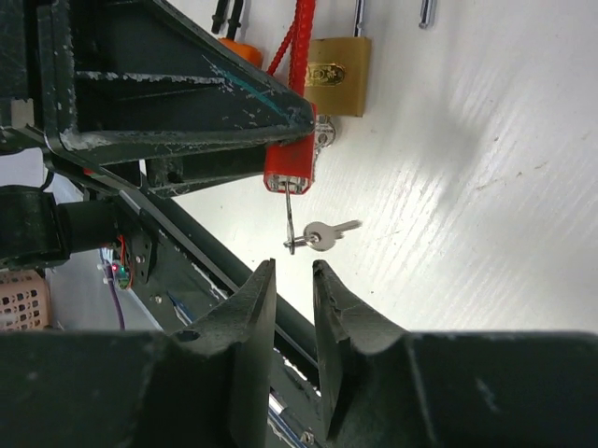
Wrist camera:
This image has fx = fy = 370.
how far apart the point at (180, 311) and the point at (535, 245)
I need it in cm. -> 34.7
If you measured from the camera, would the point at (300, 412) or the point at (535, 245) be closer? -> point at (535, 245)
Which has the lower depth value, the point at (209, 295) or the point at (89, 146)? -> point at (89, 146)
I want to know how far the point at (180, 311) is from the camera. I need it in cm. -> 40.4
Between the point at (89, 146) and the point at (150, 71), how far is it (cm)? -> 3.6
How far does the camera sit from the point at (150, 71) (cm)? -> 12.9
what is distance between the point at (209, 295) and the point at (89, 166)
I need it in cm. -> 25.6
